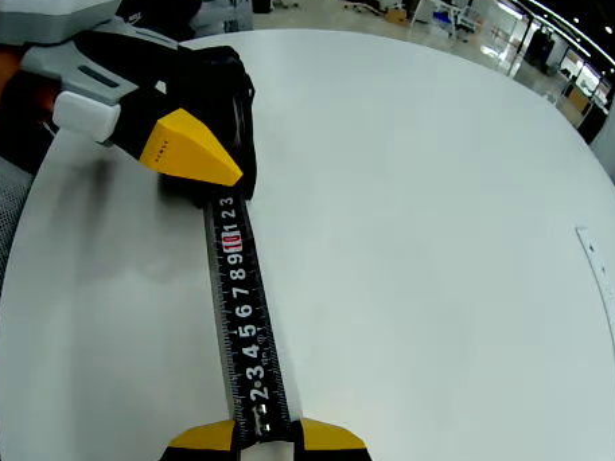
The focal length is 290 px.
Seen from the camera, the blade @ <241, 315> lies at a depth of 0.12 m.
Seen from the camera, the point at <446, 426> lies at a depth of 0.11 m.
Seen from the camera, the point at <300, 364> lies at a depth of 0.12 m.
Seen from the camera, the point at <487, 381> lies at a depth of 0.13 m.
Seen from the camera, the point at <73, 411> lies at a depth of 0.09 m.
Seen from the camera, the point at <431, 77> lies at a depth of 0.31 m.
